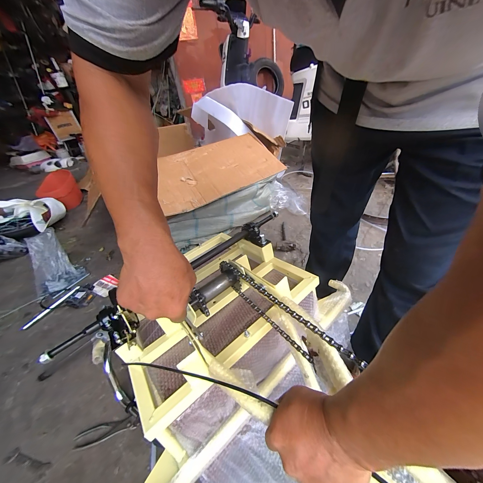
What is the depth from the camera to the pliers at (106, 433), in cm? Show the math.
Edge pixels: (74, 446), (137, 419)
Physical span parallel to the image plane ≈ 19.5 cm
Span in pixels = √((137 - 74)² + (446 - 419)²) = 69 px
Focal length ≈ 210 px
Depth = focal length · physical span / span in pixels = 210 · 19.5 / 69 = 59.3 cm
